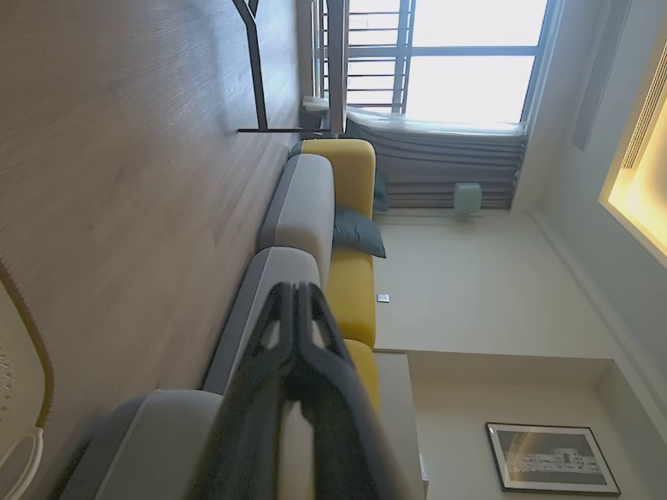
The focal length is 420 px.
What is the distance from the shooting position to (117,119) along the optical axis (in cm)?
85.9

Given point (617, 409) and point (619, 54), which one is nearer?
point (617, 409)

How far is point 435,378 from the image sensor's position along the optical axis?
8.895ft

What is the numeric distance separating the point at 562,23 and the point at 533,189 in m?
1.361

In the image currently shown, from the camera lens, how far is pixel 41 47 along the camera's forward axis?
634 mm

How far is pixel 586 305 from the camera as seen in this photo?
291.7 centimetres

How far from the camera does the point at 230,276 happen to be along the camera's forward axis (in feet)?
5.507

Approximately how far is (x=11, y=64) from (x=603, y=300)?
330.5cm

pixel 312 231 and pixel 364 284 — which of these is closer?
pixel 312 231

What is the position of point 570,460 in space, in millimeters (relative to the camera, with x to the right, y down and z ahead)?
(1257, 1121, 2284)

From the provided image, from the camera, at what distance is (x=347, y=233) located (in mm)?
2881

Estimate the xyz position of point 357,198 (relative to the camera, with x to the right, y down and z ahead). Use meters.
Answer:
(0.167, -0.391, 3.133)

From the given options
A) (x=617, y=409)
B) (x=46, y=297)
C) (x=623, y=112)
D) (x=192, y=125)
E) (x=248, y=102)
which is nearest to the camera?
(x=46, y=297)

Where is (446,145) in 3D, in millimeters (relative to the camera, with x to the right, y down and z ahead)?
(979, -927, 3719)

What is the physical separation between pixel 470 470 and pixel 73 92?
95.16 inches

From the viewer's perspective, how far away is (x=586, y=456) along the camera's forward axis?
230.1 cm

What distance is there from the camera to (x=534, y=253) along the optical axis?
3.437 m

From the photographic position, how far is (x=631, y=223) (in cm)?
269.6

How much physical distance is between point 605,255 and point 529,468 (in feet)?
5.151

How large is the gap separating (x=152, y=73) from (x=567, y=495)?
101.83 inches

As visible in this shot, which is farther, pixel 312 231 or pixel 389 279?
pixel 389 279

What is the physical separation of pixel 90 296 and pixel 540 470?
93.39 inches

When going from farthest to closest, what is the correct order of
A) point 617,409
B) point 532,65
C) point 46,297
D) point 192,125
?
point 532,65 → point 617,409 → point 192,125 → point 46,297
